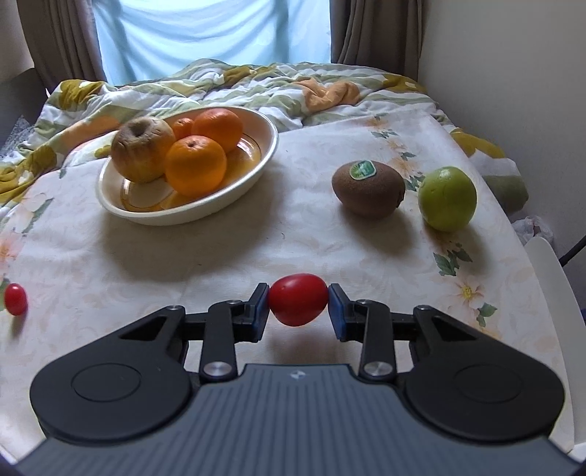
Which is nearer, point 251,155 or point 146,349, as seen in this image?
point 146,349

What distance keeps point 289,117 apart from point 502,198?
53.5 cm

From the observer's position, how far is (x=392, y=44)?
1.068 m

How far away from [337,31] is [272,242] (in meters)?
1.301

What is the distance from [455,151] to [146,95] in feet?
3.023

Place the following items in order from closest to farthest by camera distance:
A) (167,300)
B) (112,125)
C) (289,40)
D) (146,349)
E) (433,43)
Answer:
1. (146,349)
2. (167,300)
3. (112,125)
4. (433,43)
5. (289,40)

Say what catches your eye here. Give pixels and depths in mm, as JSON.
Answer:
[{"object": "kiwi", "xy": [368, 190], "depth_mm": 200}, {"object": "small green fruit", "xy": [448, 198], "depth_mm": 189}, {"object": "wrinkled brown apple", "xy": [141, 150], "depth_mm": 216}, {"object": "cream bowl", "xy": [271, 147], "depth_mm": 239}, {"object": "red tomato", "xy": [297, 302], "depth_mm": 121}]

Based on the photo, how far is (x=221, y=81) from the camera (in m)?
0.935

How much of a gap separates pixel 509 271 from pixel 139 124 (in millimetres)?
365

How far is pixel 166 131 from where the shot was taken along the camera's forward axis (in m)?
0.236

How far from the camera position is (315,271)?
0.628 ft

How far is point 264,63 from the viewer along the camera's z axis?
127.8cm

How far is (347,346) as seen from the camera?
0.507ft

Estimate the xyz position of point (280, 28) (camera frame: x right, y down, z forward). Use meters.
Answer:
(-0.084, -1.018, 1.143)

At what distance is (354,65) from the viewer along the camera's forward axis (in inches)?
46.33

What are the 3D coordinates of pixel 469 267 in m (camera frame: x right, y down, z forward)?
(0.138, 0.034, 0.186)

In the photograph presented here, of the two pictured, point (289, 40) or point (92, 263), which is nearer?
point (92, 263)

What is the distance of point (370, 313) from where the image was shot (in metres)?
0.089
